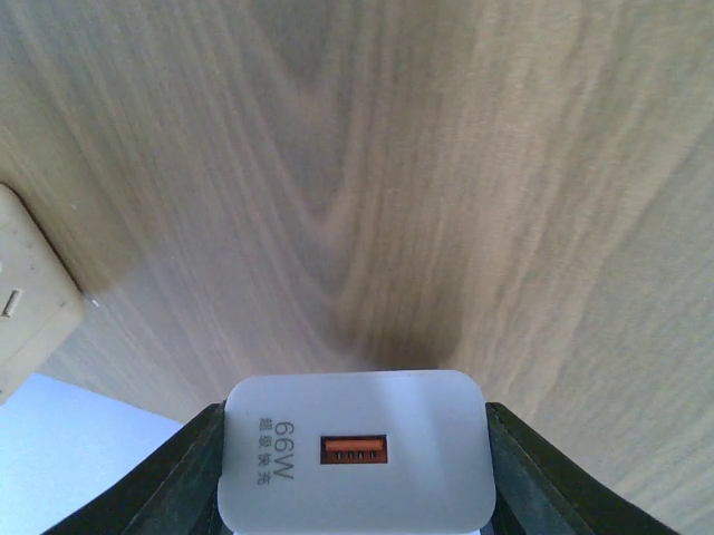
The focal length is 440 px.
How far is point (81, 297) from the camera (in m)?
0.156
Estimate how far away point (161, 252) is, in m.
0.124
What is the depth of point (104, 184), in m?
0.110
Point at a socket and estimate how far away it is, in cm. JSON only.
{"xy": [40, 300], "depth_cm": 13.4}
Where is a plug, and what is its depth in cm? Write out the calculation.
Pixel: (373, 451)
Opposite edges: (223, 451), (490, 451)
Apparent size = 490 - 223 = 267 px
True size ≈ 5.0 cm
Distance from the camera = focal length · true size / apparent size = 440 · 5.0 / 267 = 8.2 cm
